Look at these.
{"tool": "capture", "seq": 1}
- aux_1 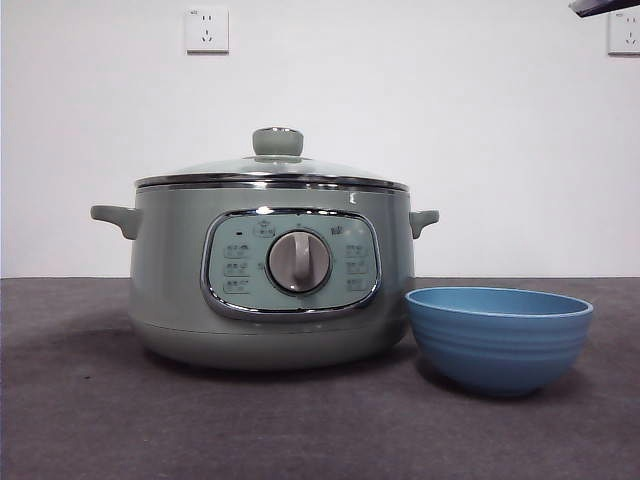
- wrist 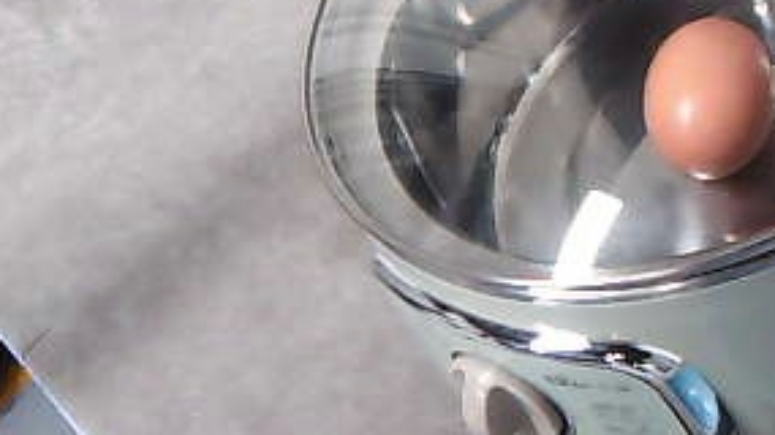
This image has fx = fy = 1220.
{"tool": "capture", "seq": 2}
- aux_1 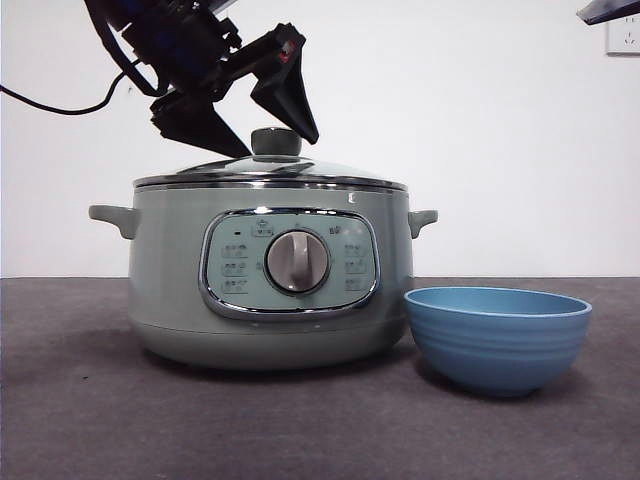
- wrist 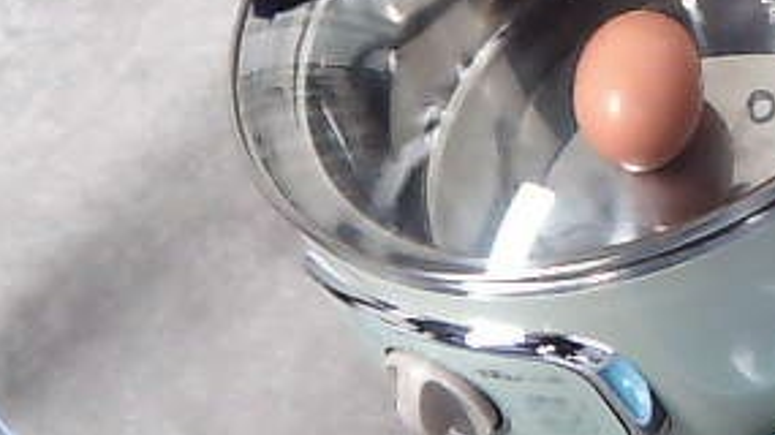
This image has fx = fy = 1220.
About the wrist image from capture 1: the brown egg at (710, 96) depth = 0.381 m
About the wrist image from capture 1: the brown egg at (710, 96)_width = 0.040 m
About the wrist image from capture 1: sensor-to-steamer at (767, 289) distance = 0.296 m
